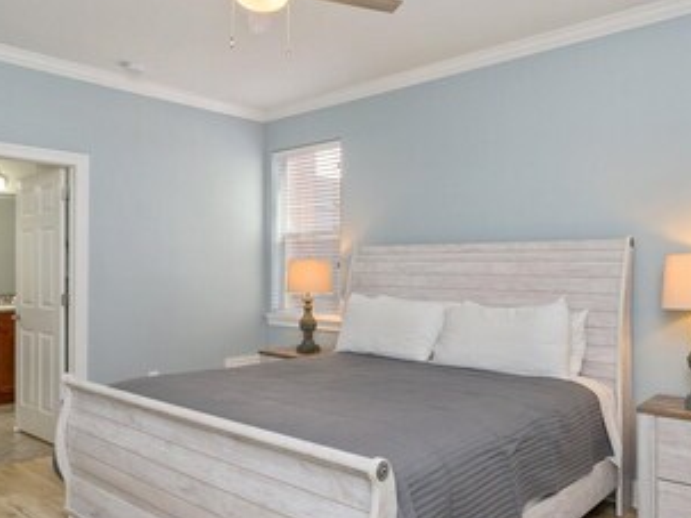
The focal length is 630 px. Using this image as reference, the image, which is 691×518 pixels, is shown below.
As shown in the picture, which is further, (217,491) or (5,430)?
(5,430)

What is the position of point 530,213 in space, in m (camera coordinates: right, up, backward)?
(1.16, 0.28, -3.93)

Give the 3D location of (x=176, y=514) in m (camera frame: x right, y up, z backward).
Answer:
(-0.66, -1.00, -2.46)

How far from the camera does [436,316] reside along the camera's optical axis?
3857 millimetres

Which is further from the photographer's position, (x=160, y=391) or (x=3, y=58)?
(x=3, y=58)

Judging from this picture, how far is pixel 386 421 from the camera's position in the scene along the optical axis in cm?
234

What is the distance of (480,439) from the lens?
89.8 inches

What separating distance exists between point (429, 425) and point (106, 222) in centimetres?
322

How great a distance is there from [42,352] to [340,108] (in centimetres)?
297

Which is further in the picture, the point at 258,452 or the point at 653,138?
the point at 653,138

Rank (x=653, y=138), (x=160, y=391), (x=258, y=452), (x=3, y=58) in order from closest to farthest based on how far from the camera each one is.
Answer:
(x=258, y=452), (x=160, y=391), (x=653, y=138), (x=3, y=58)

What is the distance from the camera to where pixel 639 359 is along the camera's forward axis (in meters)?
3.42

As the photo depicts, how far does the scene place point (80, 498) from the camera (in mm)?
3044

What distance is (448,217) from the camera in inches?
172

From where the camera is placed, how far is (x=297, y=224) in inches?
217

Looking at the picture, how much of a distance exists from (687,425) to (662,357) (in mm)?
552

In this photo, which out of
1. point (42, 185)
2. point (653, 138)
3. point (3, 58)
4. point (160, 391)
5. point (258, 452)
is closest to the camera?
point (258, 452)

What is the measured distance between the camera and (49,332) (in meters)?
4.71

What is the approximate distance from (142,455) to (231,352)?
2.80 meters

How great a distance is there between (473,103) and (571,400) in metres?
2.14

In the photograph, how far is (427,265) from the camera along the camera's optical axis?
4.26m

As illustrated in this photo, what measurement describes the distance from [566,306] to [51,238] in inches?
143

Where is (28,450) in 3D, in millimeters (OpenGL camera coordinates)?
(-2263, -1373, -4521)
